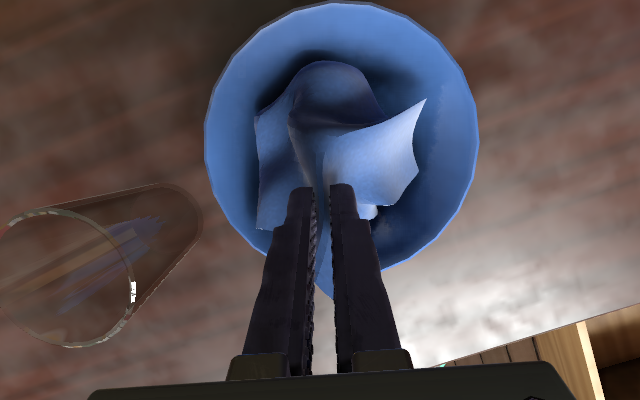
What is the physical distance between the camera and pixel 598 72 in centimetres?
24.1

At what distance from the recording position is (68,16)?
24.4 cm

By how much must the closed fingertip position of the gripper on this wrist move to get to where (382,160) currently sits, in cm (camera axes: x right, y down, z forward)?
(3.4, -2.2, 2.3)

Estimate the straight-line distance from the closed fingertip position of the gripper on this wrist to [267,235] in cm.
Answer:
6.6

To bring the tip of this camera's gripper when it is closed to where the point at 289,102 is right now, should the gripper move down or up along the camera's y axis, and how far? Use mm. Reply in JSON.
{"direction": "up", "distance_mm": 58}

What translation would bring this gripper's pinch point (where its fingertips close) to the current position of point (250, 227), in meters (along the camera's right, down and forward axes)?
(-0.045, 0.017, 0.046)

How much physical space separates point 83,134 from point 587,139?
377 millimetres

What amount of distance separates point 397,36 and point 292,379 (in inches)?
7.35

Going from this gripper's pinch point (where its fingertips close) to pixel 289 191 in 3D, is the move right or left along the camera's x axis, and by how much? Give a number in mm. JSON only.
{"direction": "left", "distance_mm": 19}

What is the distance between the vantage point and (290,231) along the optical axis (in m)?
0.13

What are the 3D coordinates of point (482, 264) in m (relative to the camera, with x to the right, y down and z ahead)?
(0.130, 0.052, 0.275)

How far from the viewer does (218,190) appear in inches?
8.12

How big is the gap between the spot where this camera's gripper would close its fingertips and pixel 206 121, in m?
0.09

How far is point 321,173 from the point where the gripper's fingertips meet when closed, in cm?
1.5

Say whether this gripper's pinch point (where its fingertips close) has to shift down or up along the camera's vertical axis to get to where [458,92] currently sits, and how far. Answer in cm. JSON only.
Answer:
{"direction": "up", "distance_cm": 6.1}

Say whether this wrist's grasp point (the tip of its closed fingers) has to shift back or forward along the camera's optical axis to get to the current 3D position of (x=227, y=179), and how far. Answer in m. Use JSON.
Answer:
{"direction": "forward", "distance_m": 0.043}

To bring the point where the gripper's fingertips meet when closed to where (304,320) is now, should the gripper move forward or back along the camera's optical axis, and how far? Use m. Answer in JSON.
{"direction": "back", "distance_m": 0.081}

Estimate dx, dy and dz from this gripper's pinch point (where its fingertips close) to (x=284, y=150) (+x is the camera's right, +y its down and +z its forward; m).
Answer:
(-0.023, -0.031, 0.043)

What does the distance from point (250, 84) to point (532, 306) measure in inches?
10.92

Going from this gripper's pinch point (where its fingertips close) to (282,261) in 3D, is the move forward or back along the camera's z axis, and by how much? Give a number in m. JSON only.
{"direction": "back", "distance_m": 0.059}
